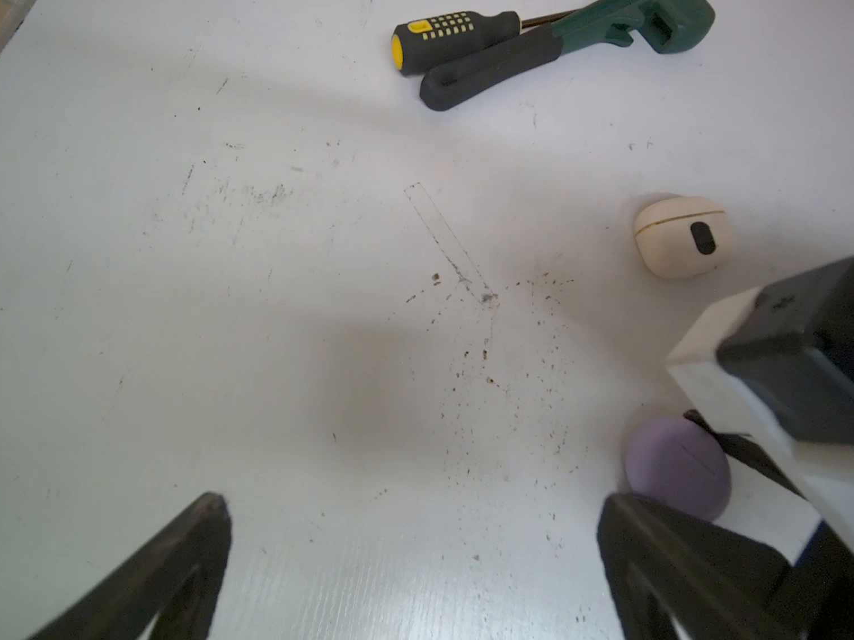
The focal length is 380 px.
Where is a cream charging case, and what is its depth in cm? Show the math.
Pixel: (682, 236)
Edge pixels: (675, 197), (692, 276)
Span in pixels = sqrt((692 - 675)**2 + (276 - 197)**2) = 81 px
Real span ~ 4.5 cm
Distance from the camera = focal length * real span / span in pixels = 380 * 4.5 / 81 = 21.1 cm
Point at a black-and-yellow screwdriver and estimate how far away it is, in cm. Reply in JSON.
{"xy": [452, 38], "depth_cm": 24.2}
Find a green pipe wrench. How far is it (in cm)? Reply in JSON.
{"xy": [631, 22], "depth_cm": 26.8}
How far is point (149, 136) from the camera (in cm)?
23.8
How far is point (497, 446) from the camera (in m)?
0.20
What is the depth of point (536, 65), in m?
0.27
